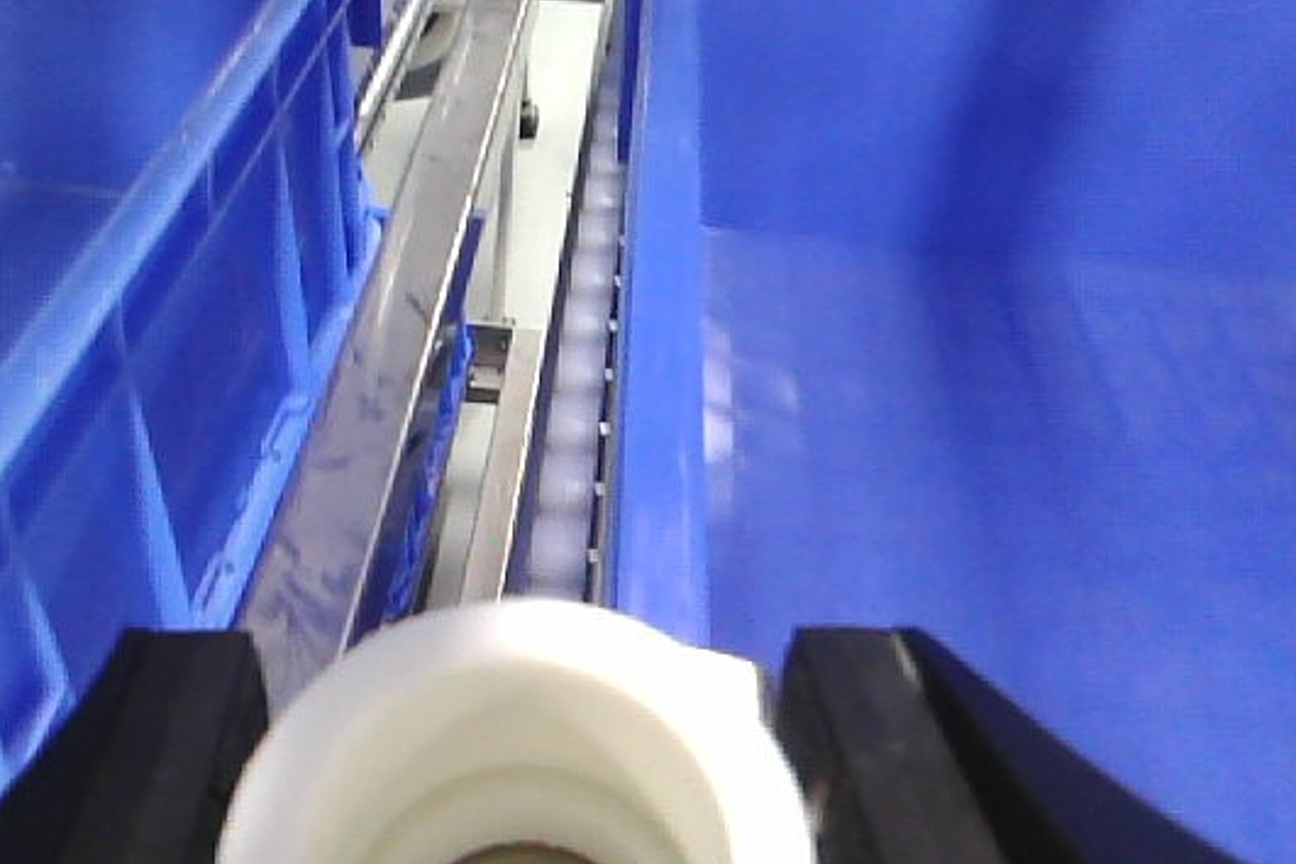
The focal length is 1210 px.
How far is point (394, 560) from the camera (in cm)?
41.9
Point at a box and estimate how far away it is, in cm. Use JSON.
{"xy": [962, 401], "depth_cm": 49.2}
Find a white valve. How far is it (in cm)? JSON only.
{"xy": [513, 757], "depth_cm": 10.7}
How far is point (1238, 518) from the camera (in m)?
0.451
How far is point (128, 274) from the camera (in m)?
0.301
